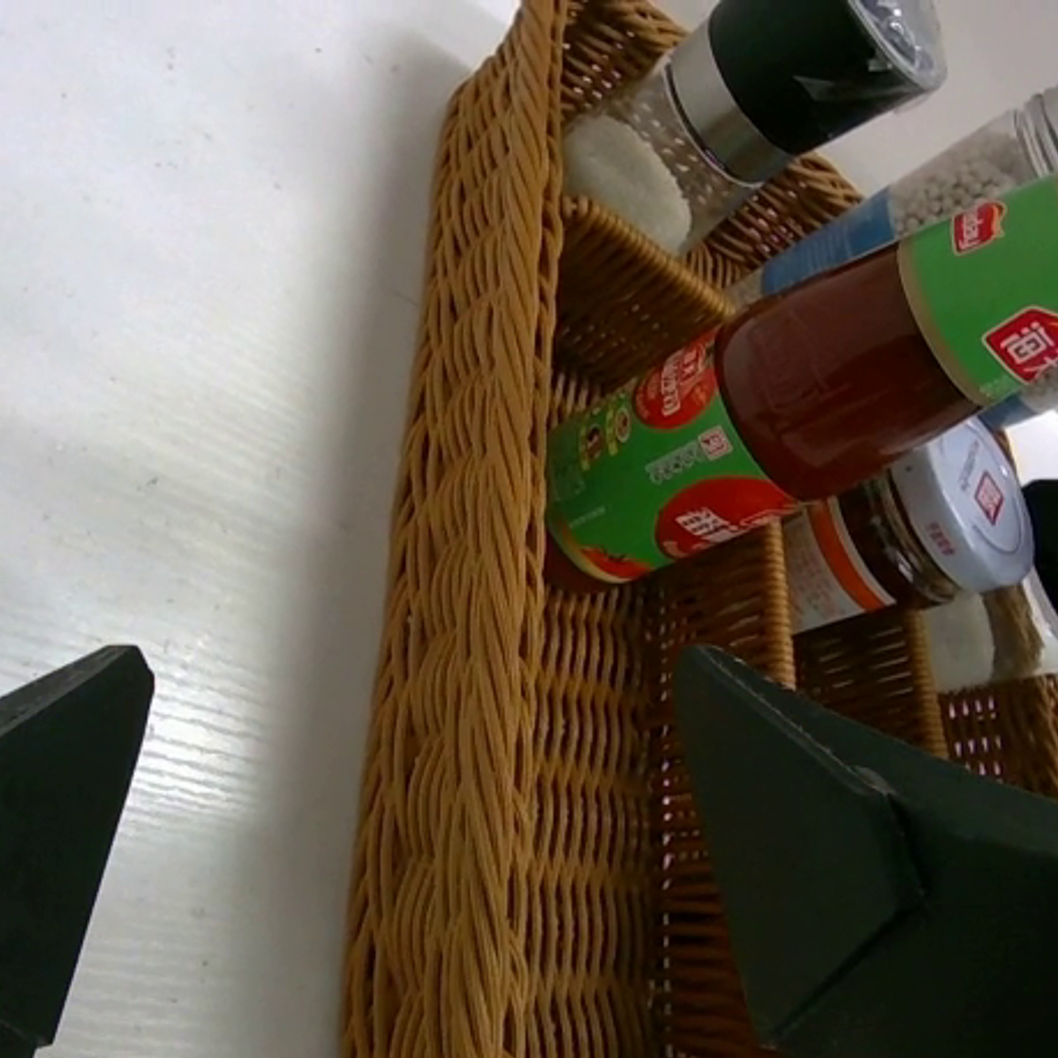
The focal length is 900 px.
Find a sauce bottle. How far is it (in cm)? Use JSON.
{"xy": [849, 369], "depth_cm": 19.7}
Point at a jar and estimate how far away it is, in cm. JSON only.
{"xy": [771, 79], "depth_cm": 24.4}
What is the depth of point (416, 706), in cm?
21.7
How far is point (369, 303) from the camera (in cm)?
28.4
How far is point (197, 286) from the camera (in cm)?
24.7
